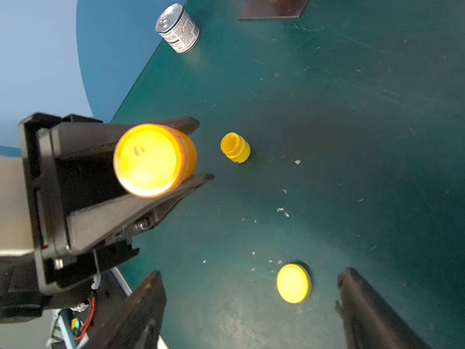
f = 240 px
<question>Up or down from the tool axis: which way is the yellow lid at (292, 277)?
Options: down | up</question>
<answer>down</answer>
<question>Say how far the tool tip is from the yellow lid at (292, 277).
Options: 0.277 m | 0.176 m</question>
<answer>0.176 m</answer>
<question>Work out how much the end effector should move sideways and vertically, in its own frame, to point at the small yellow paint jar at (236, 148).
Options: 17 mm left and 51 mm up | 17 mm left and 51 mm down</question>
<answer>17 mm left and 51 mm down</answer>
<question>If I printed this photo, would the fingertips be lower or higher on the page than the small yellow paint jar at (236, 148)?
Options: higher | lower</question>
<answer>lower</answer>
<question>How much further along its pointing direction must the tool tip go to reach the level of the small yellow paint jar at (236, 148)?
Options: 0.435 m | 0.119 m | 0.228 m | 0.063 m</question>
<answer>0.228 m</answer>
